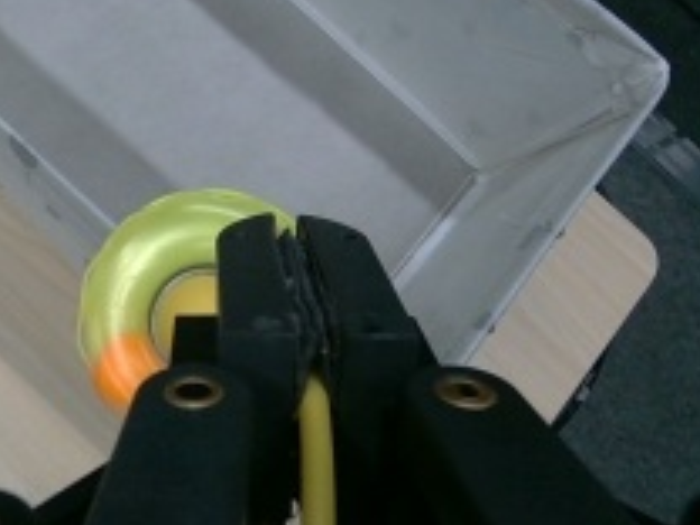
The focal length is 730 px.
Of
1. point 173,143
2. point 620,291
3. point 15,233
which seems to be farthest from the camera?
point 620,291

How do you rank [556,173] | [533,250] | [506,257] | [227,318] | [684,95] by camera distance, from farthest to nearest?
[684,95] → [556,173] → [506,257] → [533,250] → [227,318]

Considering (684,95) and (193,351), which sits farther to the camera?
(684,95)

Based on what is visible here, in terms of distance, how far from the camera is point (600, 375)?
132.0 centimetres

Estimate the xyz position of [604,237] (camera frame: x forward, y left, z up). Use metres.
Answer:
(0.621, -0.196, 0.021)

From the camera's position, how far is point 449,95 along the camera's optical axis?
0.555m

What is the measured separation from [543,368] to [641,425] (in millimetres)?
833

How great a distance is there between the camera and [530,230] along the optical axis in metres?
0.408

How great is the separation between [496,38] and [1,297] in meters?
0.372

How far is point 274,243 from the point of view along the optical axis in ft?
0.374

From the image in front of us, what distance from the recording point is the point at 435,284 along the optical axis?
49.1cm

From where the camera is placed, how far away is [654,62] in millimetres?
420

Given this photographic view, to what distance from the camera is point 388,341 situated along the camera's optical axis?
0.270 feet

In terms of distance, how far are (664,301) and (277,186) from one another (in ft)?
3.390

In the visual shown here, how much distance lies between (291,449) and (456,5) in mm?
449

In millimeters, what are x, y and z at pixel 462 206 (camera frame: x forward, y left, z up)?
(579, -83, 43)

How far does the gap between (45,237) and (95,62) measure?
13.8cm

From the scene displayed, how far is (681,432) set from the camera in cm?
134.4

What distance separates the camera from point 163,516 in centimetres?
5.6

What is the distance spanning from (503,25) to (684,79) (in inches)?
45.98

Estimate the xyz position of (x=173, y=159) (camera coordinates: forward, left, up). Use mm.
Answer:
(522, 130, 75)

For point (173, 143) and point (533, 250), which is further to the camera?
point (173, 143)

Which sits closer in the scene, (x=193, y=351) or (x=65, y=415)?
(x=193, y=351)
